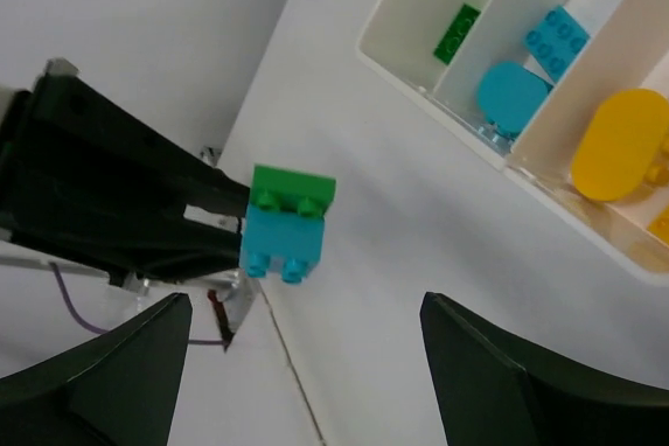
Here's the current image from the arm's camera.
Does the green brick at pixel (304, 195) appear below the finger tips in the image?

no

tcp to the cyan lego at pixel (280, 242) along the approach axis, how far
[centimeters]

3.5 centimeters

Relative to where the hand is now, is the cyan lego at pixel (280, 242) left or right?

left

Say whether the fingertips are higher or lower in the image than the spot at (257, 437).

higher

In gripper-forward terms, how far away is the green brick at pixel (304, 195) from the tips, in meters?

0.044 meters

